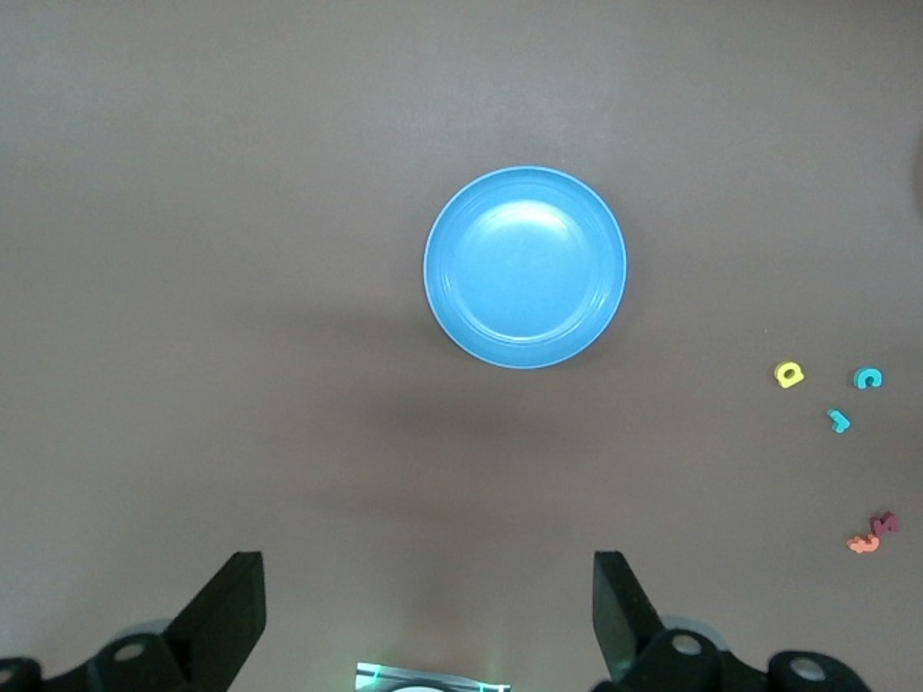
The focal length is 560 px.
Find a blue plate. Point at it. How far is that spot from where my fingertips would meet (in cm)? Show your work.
Where the fingertips would meet: pixel (430, 563), depth: about 16.4 cm
Blue plate: pixel (524, 260), depth: about 56.1 cm
Ahead = object depth - fingertip depth = 56.1 - 16.4 = 39.7 cm
Right of the fingertips: about 6.9 cm
Down from the fingertips: about -15.5 cm
Distance = sqrt(ahead^2 + right^2 + down^2) = sqrt(39.7^2 + 6.9^2 + (-15.5)^2) = 43.2 cm
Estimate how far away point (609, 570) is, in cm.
13.8
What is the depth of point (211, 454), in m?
0.63
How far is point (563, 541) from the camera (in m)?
0.64
